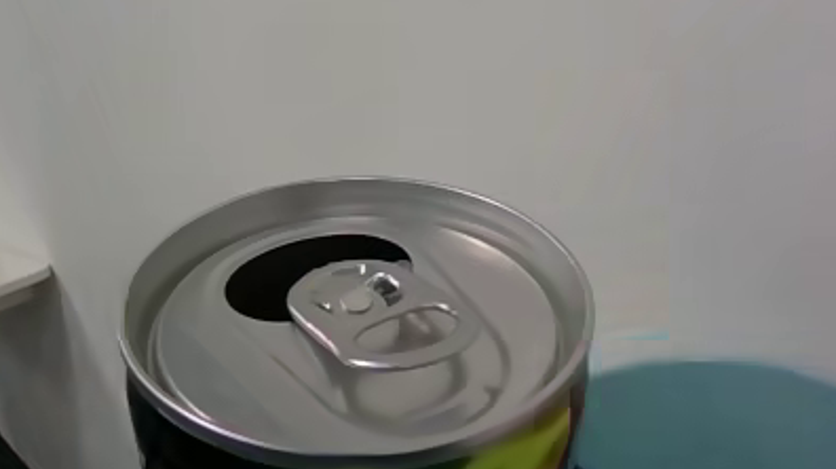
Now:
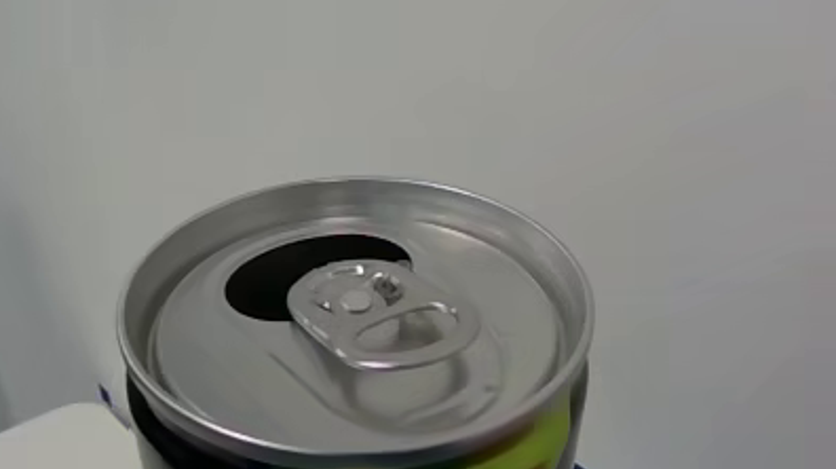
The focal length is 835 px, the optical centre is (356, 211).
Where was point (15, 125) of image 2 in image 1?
[172, 211]
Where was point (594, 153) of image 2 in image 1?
[690, 106]
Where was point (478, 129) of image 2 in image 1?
[601, 111]
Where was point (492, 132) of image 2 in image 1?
[613, 109]
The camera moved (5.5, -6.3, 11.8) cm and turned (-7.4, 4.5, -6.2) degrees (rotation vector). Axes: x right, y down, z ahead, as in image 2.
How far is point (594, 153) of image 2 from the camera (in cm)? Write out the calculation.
Same point in image 1: (690, 106)
Lens distortion: small
Corrected for the turn = (690, 106) rotated by (7.4, -4.5, 6.2) degrees = (637, 32)
Disparity in y = 32 − 153 = -121 px
Pixels from centre = 32 − 211 = -179 px
Depth = (focal length × move down − pixels from centre × move ahead) ÷ disparity = (835 × (-6.3) − (-179) × 11.8) ÷ (-121) = (-5260.5 − (-2112.2)) ÷ (-121) = -3148.3 ÷ (-121) = 26.0 cm
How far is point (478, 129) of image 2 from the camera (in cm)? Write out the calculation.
Same point in image 1: (601, 111)
Lens distortion: small
Corrected for the turn = (601, 111) rotated by (7.4, -4.5, 6.2) degrees = (551, 27)
Disparity in y = 27 − 129 = -102 px
Pixels from centre = 27 − 211 = -184 px
Depth = (focal length × move down − pixels from centre × move ahead) ÷ disparity = (835 × (-6.3) − (-184) × 11.8) ÷ (-102) = (-5260.5 − (-2171.2)) ÷ (-102) = -3089.3 ÷ (-102) = 30.3 cm
